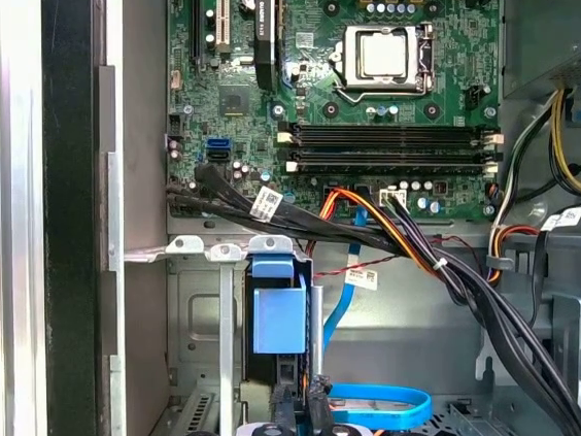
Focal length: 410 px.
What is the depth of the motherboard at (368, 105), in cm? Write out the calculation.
Actual size ≈ 24.4 cm
Endpoints: (168, 105), (498, 105)
Size in the image = 498 − 168 = 330 px
Depth = focal length × actual size / size in the image = 410 × 24.4 / 330 = 30.3 cm
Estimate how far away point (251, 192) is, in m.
0.300
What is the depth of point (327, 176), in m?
0.298
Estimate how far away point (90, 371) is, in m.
0.147
